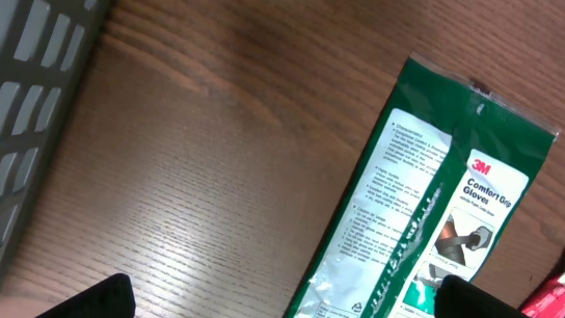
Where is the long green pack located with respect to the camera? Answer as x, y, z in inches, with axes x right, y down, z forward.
(5.1, -0.5, 10.0)
